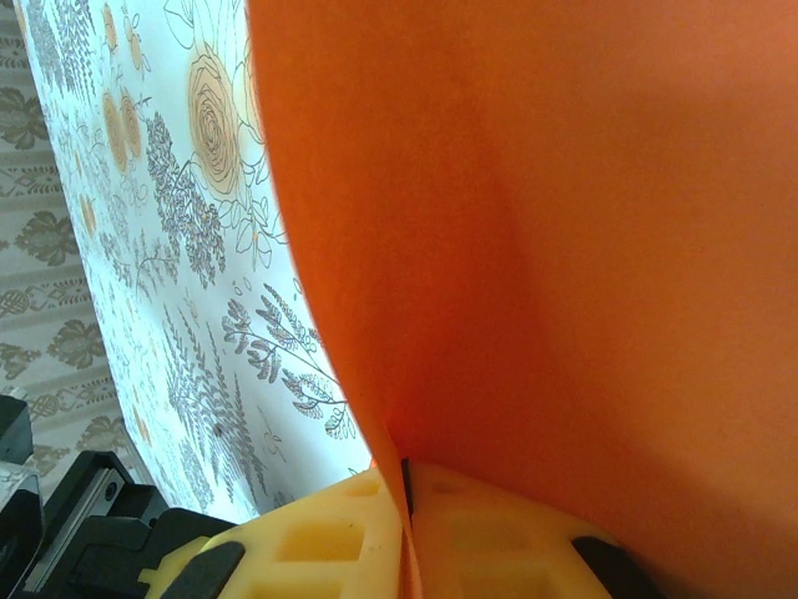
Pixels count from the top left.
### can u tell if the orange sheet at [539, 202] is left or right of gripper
Easy: right.

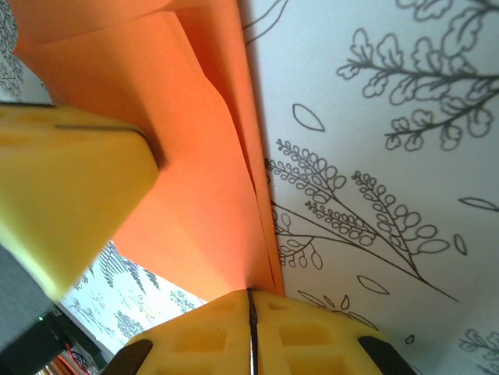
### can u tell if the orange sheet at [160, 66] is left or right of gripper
Easy: left.

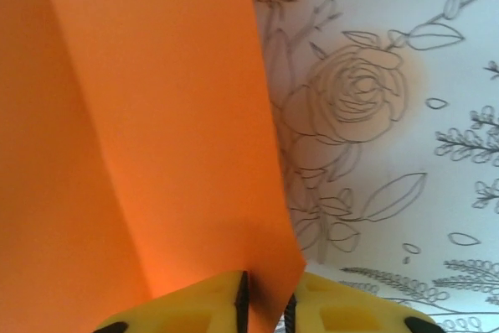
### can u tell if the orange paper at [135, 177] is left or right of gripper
Easy: left.

